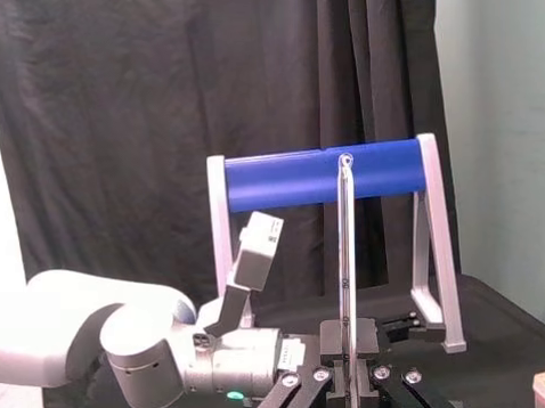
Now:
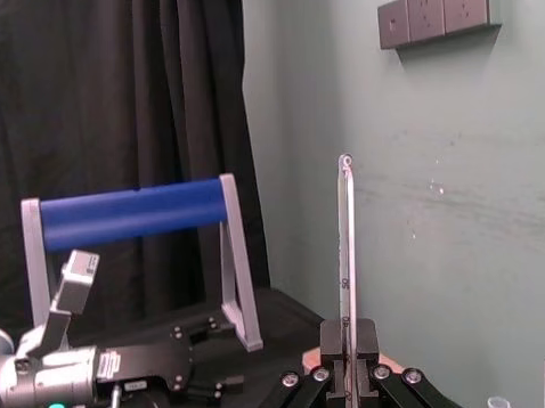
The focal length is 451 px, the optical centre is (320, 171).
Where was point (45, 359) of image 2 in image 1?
[223, 338]
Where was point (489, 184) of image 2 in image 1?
out of view
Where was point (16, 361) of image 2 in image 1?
[194, 336]
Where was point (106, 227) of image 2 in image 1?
[290, 190]
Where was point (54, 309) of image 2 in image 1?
[231, 282]
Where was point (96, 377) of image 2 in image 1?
[277, 368]
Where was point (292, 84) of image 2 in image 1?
[492, 36]
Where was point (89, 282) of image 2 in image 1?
[271, 253]
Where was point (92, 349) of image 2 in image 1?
[274, 332]
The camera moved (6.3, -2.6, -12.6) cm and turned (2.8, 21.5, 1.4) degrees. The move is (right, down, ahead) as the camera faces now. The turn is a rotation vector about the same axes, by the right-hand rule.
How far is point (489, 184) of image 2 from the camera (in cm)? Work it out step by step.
Match in image 1: out of view, so can't triangulate
Depth by eye ≈ 78.8 cm
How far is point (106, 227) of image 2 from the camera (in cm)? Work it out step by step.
Match in image 1: (290, 190)
Lens distortion: small
Without the rotation = (290, 190) rotated by (-2.8, -21.5, -1.4) degrees = (107, 219)
Parallax in y = 219 − 227 = -8 px, too small to triangulate
Depth by eye ≈ 64.6 cm
